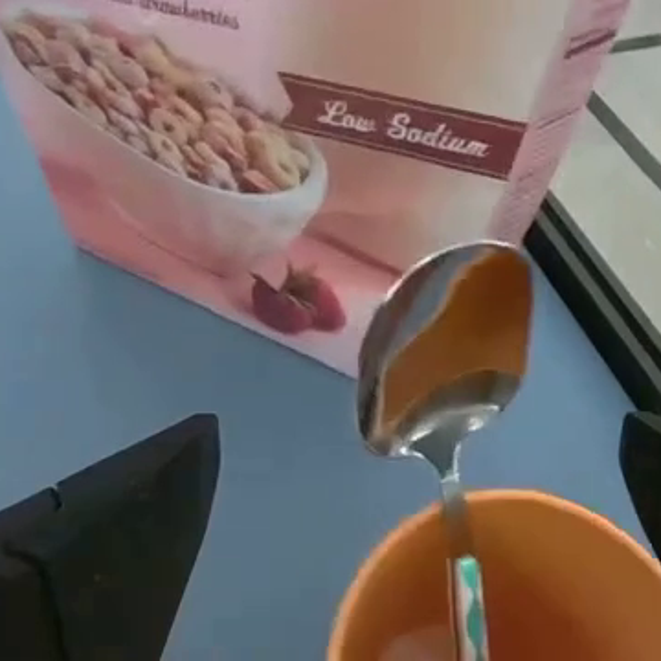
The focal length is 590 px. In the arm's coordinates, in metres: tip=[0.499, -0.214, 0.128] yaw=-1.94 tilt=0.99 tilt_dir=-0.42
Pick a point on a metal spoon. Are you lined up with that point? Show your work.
Metal spoon: at (448, 349)
Where the gripper would land if it went straight down: (414, 434)
Error right in the image ≈ 0.004 m
Error up in the image ≈ 0.007 m
Image right, in the arm's axes = (cos(yaw), sin(yaw)) = (cos(-1.94), sin(-1.94)) = (-0.361, -0.933)
Image up, in the arm's axes = (-sin(yaw), cos(yaw)) = (0.933, -0.361)
Move = error right × image right + error up × image up = 0.004 × (-0.361, -0.933) + 0.007 × (0.933, -0.361) = (0.005, -0.006) m
New position = tip + move = (0.499, -0.214) + (0.005, -0.006) = (0.504, -0.220) m
Distance to move = √(0.005² + (-0.006)²) = 0.008 m
Lined up (within 0.02 m)? 0.008 < 0.02, so yes
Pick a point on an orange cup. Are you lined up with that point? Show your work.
Orange cup: at (507, 586)
Where the gripper would land if it went straight down: (414, 434)
Error right in the image ≈ 0.033 m
Error up in the image ≈ -0.013 m
Image right, in the arm's axes = (cos(yaw), sin(yaw)) = (cos(-1.94), sin(-1.94)) = (-0.361, -0.933)
Image up, in the arm's axes = (-sin(yaw), cos(yaw)) = (0.933, -0.361)
Move = error right × image right + error up × image up = 0.033 × (-0.361, -0.933) + (-0.013) × (0.933, -0.361) = (-0.024, -0.026) m
New position = tip + move = (0.499, -0.214) + (-0.024, -0.026) = (0.475, -0.240) m
Distance to move = √((-0.024)² + (-0.026)²) = 0.035 m
Lined up (within 0.02 m)? 0.035 ≥ 0.02, so no
